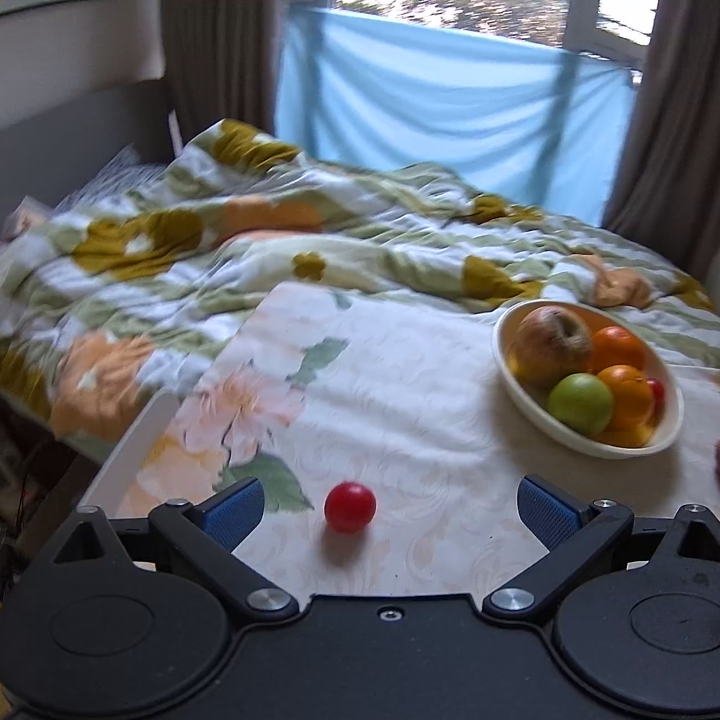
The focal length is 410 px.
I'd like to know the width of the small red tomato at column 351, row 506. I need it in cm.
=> 3.1 cm.
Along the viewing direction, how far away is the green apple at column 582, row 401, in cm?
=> 27.7 cm.
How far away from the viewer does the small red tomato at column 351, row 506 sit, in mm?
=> 233 mm.
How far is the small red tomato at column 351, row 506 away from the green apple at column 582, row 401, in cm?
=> 17.8 cm.
